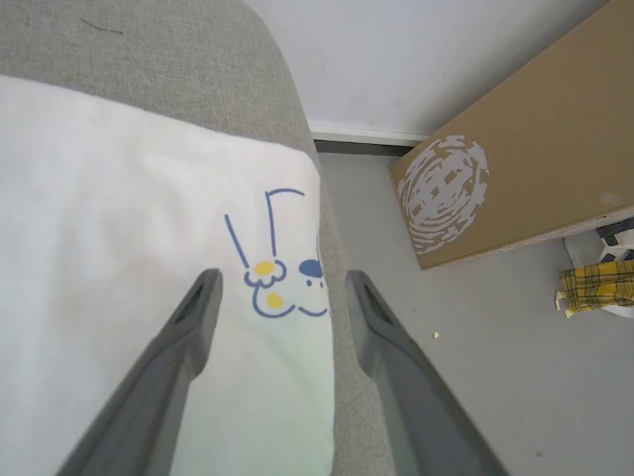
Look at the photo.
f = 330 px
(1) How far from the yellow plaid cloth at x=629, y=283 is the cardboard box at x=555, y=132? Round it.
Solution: 58 cm
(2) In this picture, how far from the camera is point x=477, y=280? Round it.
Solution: 76 cm
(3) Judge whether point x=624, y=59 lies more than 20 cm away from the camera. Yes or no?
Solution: yes
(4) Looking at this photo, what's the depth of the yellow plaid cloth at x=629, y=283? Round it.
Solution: 83 cm
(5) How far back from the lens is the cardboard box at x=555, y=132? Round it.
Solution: 50 cm
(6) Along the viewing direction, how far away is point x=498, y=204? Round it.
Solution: 57 cm
